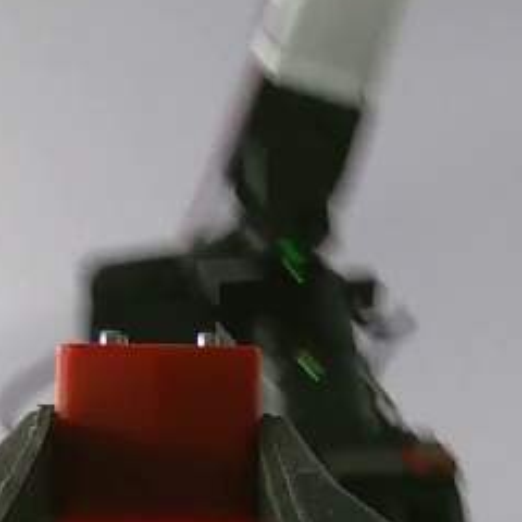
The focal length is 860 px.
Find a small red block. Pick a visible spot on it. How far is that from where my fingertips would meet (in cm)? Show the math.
Where the fingertips would meet: pixel (162, 440), depth ≈ 14.9 cm
Small red block: pixel (157, 420), depth ≈ 13.4 cm
Forward = object depth − fingertip depth = 13.4 − 14.9 = -1.5 cm
Right of the fingertips ≈ 0.0 cm
Down from the fingertips ≈ -0.5 cm
Straight-line distance = √(forward² + right² + down²) = √((-1.5)² + 0.0² + (-0.5)²) = 1.6 cm
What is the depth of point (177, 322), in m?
0.39
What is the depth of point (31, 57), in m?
0.78
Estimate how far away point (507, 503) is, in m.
1.02
